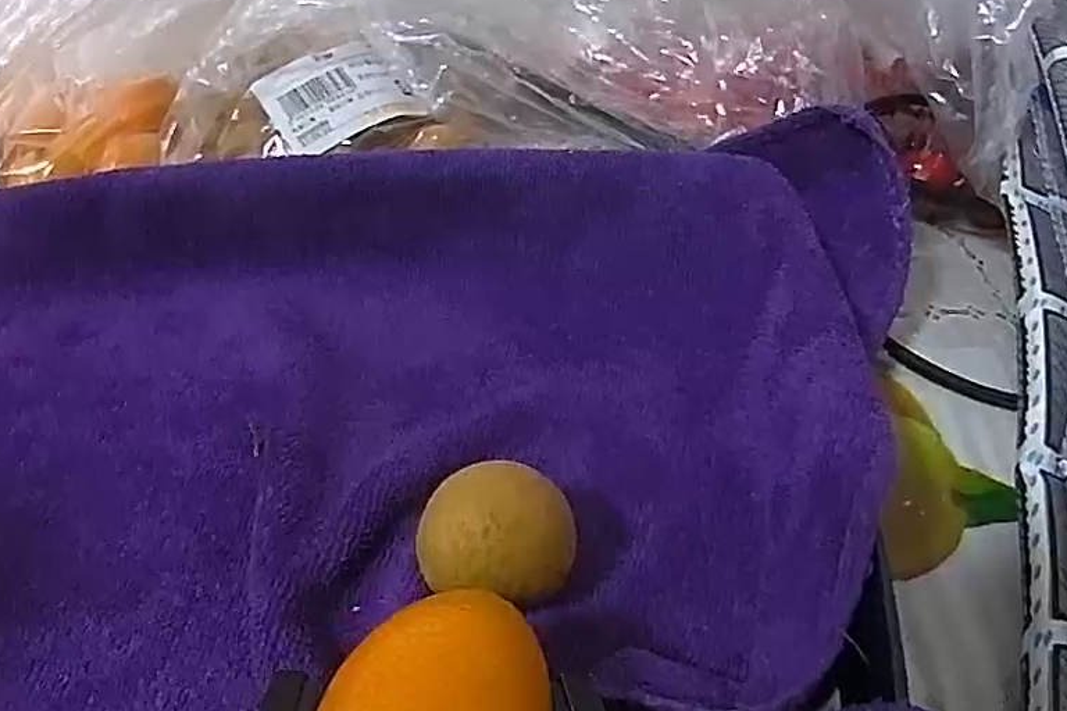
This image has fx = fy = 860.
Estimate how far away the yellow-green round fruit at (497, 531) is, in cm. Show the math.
Actual size ≈ 2.7 cm
Edge pixels: (421, 516), (576, 548)
Size in pixels = sqrt((576 - 421)^2 + (548 - 516)^2) = 158 px
Depth = focal length * actual size / size in pixels = 860 * 2.7 / 158 = 14.7 cm
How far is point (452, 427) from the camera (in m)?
0.183
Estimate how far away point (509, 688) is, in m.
0.106
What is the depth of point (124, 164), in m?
0.264
